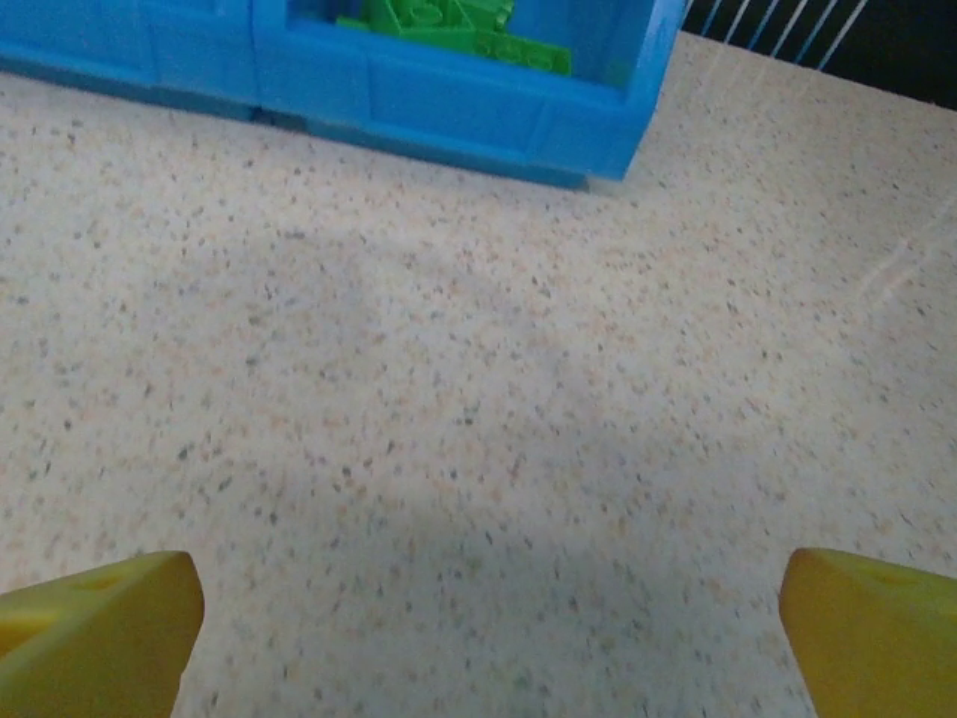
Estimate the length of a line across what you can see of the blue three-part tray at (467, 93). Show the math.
True size ~ 23.3 cm
Edge pixels: (109, 93), (658, 93)
Apparent size = 658 - 109 = 549 px
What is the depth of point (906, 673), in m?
0.068
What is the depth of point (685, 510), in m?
0.193
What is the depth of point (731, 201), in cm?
29.8
